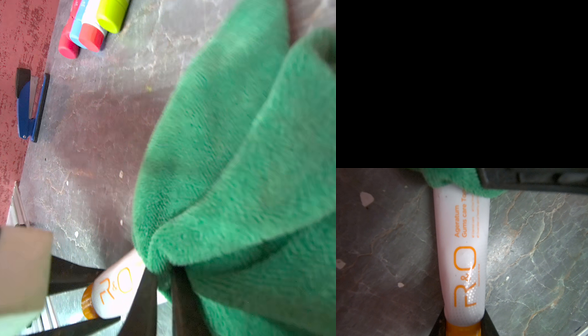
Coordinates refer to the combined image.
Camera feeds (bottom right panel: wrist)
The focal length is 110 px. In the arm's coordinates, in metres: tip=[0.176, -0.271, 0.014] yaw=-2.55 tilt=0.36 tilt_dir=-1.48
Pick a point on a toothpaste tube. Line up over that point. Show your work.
Toothpaste tube: at (462, 255)
Going straight down, the gripper lands at: (463, 310)
Offset right in the image ~ -0.005 m
Offset up in the image ~ 0.052 m
Image right, in the arm's axes = (cos(yaw), sin(yaw)) = (cos(-2.55), sin(-2.55)) = (-0.830, -0.558)
Image up, in the arm's axes = (-sin(yaw), cos(yaw)) = (0.558, -0.830)
Move = offset right * image right + offset up * image up = -0.005 * (-0.830, -0.558) + 0.052 * (0.558, -0.830) = (0.033, -0.040) m
Target = tip + move = (0.176, -0.271) + (0.033, -0.040) = (0.209, -0.311) m
Length of the move = sqrt(0.033**2 + (-0.040)**2) = 0.052 m
Lined up already (within 0.02 m)? 0.052 >= 0.02, so no
